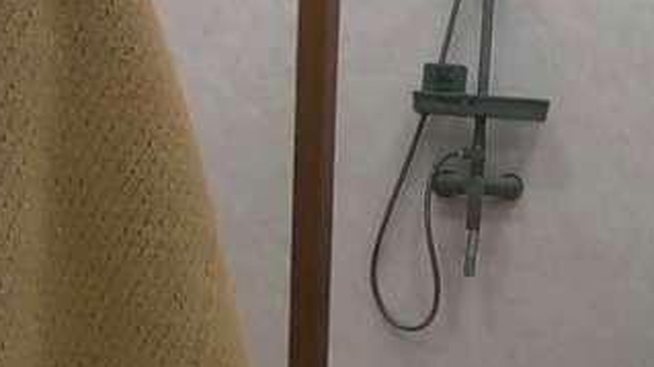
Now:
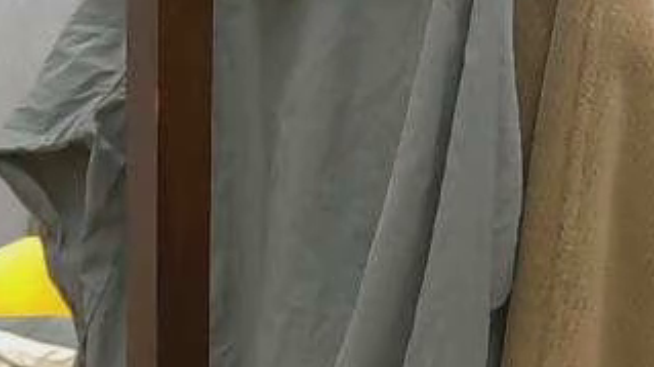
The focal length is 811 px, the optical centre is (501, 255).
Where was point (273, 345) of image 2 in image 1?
out of view
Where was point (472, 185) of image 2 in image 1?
out of view
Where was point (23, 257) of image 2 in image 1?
out of view
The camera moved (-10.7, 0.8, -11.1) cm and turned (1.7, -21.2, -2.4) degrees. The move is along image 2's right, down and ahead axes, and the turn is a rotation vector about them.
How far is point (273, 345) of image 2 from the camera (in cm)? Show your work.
Same point in image 1: out of view, so can't triangulate
Depth ≈ 47.2 cm
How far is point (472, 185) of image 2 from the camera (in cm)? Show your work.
Same point in image 1: out of view, so can't triangulate
Depth ≈ 39.2 cm
